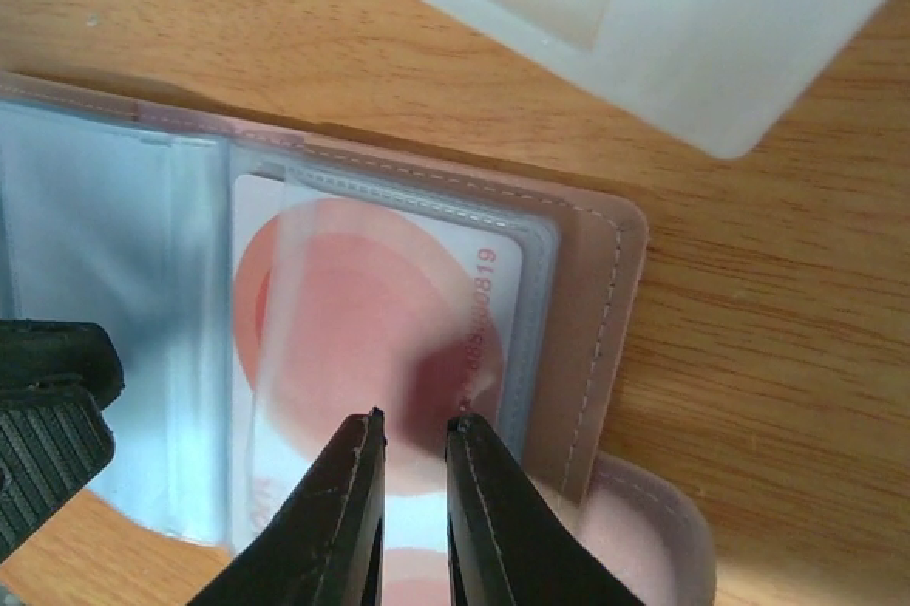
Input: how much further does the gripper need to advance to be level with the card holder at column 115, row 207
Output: 4.4 centimeters.
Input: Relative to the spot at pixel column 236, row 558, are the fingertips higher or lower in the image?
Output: Higher.
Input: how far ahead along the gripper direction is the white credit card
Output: 1.2 centimeters.
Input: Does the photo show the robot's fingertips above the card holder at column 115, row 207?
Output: No.
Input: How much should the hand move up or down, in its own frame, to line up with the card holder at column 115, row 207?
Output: 2.1 centimeters up.
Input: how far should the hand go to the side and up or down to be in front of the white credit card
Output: 0.2 centimeters left, then 1.9 centimeters up.
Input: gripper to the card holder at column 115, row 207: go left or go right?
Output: Left.
